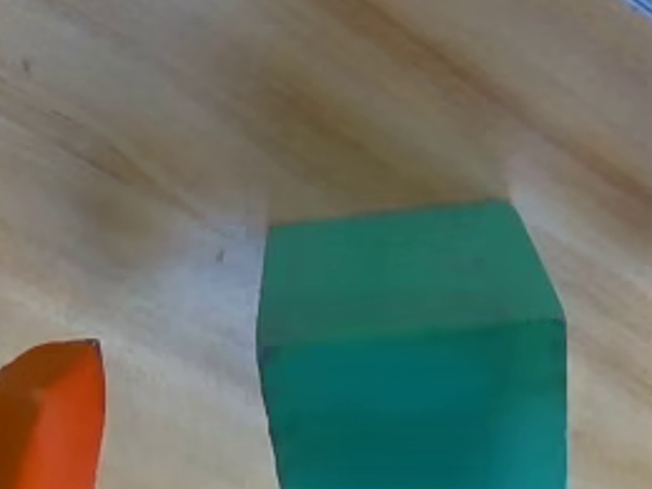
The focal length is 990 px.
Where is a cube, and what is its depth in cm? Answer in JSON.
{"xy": [412, 382], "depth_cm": 13.0}
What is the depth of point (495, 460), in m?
0.135
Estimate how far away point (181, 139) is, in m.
0.156
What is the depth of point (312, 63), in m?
0.151
